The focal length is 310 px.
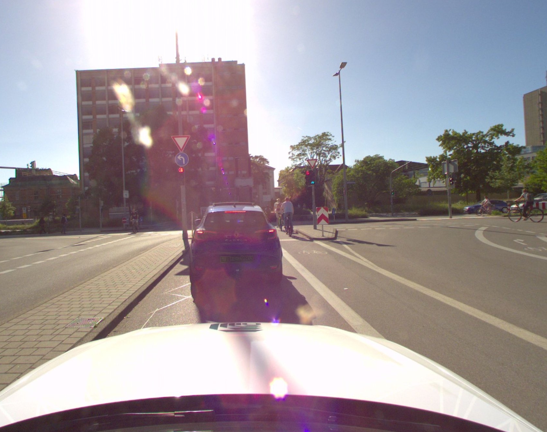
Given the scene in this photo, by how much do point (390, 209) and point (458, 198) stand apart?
21077 mm

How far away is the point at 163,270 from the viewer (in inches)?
269

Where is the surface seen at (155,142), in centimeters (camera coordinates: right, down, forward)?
(-1942, -1183, 4870)

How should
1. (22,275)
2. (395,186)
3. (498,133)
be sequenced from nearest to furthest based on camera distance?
1. (22,275)
2. (395,186)
3. (498,133)

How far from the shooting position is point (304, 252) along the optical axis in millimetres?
10237

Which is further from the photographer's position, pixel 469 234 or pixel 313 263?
pixel 469 234

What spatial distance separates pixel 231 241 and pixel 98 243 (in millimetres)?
11931

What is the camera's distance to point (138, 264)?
7497mm

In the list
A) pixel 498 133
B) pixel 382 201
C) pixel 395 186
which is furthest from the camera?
pixel 382 201

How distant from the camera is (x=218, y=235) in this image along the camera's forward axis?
5.68 meters

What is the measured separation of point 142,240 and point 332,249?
932 centimetres

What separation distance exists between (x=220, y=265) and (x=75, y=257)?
23.6ft

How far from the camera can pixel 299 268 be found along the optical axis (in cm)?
769

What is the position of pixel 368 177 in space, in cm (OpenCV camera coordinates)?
(1206, -499, 4322)

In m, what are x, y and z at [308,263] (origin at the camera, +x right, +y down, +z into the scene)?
(0.82, 1.19, 8.29)

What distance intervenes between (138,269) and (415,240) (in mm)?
10413

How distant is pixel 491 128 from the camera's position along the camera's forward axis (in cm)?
4886

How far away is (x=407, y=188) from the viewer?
49.7 meters

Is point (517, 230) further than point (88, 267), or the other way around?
point (517, 230)

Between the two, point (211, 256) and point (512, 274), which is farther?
point (512, 274)

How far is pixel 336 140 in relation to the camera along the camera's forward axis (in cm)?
6965

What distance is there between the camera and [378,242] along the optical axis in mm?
12440

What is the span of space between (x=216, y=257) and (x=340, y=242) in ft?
25.6
